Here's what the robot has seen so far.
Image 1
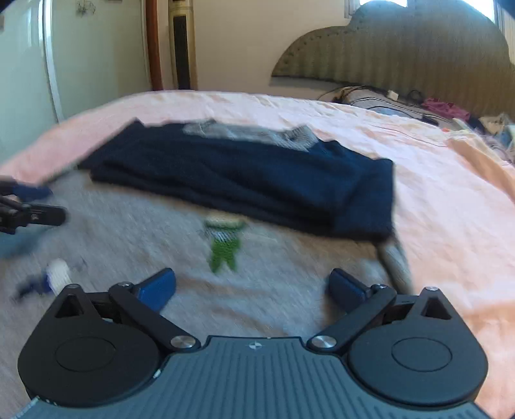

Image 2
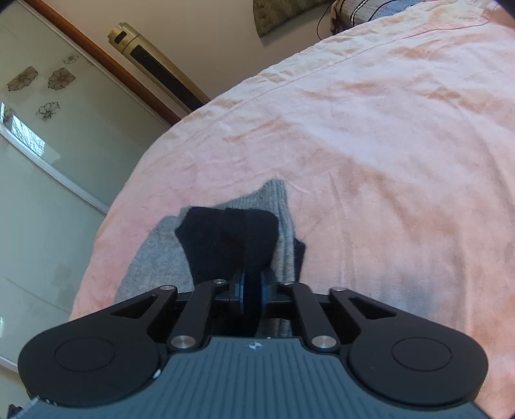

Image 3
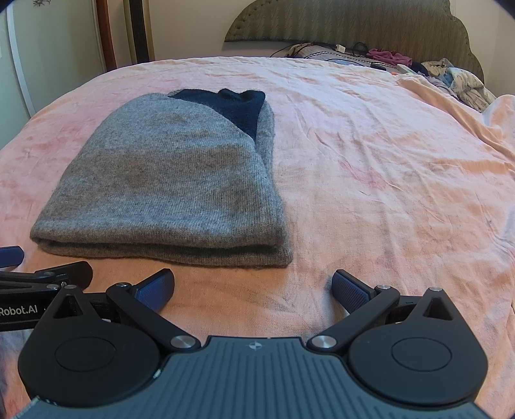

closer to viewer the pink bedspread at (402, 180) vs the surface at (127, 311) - the surface at (127, 311)
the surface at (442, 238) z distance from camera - 0.158 m
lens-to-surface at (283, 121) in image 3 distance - 0.291 m
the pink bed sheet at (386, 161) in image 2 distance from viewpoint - 0.161 m
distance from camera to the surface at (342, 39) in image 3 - 1.065 m
